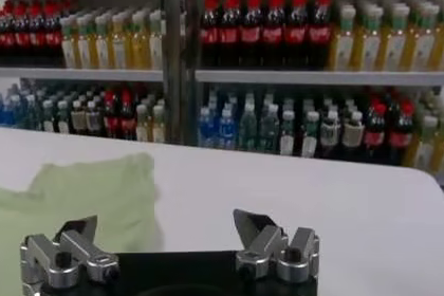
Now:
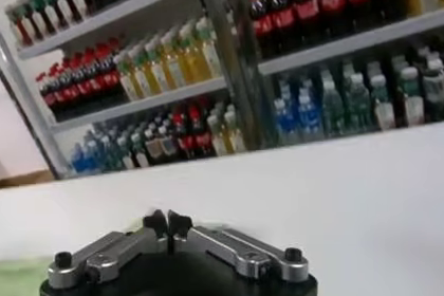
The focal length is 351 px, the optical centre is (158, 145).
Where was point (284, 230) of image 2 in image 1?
[179, 213]
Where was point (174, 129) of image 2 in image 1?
[103, 107]
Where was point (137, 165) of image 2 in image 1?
[58, 132]
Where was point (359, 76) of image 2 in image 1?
[276, 107]
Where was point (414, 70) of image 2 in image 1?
[317, 115]
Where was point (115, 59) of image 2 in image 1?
[62, 21]
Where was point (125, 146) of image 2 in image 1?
[49, 110]
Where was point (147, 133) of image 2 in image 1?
[75, 104]
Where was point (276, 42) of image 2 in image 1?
[216, 55]
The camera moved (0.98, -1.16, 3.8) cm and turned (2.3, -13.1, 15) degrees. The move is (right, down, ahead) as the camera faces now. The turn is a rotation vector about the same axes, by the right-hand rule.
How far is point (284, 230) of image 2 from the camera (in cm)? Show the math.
Same point in image 1: (179, 213)
Lens distortion: small
Corrected for the turn = (179, 213) rotated by (-2.3, 13.1, -15) degrees = (282, 212)
Parallax in y = 212 - 230 = -18 px
Pixels from centre = 212 - 145 = 67 px
Depth = (focal length * move down - pixels from centre * move ahead) / parallax = (351 * (-1.16) - 67 * 3.8) / (-18) = (-407.16 - 254.6) / (-18) = -661.76 / (-18) = 36.8 cm
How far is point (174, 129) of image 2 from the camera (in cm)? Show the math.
Same point in image 1: (103, 107)
Lens distortion: small
Corrected for the turn = (103, 107) rotated by (-2.3, 13.1, -15) degrees = (177, 126)
Parallax in x = 177 - 174 = 3 px, too small to triangulate
Depth ~ 144.7 cm
